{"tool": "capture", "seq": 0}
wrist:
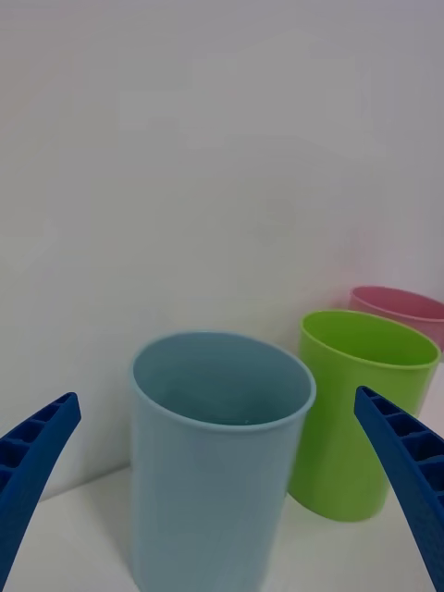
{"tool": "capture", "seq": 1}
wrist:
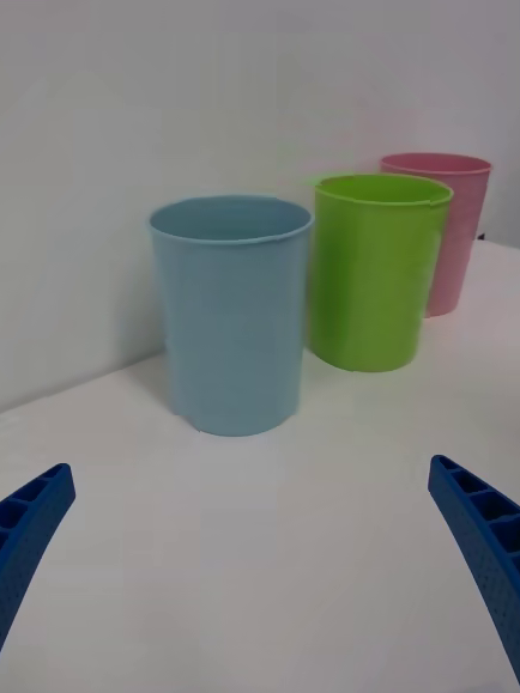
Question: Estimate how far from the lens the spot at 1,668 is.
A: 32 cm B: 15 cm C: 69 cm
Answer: A: 32 cm

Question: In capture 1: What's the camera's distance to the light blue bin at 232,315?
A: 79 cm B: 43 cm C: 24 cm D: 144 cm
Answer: B: 43 cm

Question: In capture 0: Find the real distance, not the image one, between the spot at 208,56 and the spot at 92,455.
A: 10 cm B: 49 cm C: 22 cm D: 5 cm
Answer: B: 49 cm

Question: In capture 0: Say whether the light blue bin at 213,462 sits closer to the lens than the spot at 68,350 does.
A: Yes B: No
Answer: A: Yes

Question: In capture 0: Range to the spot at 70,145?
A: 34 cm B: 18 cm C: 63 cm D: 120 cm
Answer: A: 34 cm

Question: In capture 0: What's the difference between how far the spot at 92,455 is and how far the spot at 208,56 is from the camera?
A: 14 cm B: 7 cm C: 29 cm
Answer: B: 7 cm

